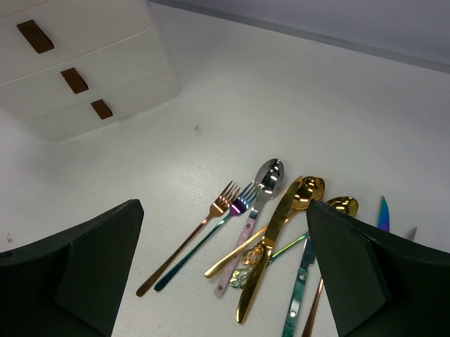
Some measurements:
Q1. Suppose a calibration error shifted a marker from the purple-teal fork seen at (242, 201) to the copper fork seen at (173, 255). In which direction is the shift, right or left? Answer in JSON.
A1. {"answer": "left"}

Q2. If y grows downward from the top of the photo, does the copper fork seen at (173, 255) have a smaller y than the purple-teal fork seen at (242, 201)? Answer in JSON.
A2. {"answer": "no"}

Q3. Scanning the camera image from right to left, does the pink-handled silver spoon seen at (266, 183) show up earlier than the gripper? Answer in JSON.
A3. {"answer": "yes"}

